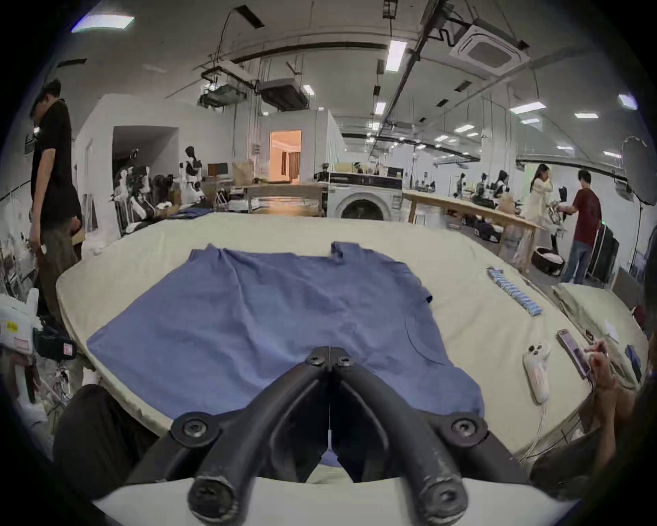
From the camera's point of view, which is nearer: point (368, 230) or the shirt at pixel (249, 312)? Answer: The shirt at pixel (249, 312)
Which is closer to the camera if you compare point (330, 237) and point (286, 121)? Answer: Point (330, 237)
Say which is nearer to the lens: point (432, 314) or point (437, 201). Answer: Point (432, 314)
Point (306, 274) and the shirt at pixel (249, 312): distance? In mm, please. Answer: Approx. 168 millimetres
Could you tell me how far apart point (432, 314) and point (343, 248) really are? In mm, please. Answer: Approx. 290 millimetres
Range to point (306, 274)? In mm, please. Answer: Approx. 447 millimetres
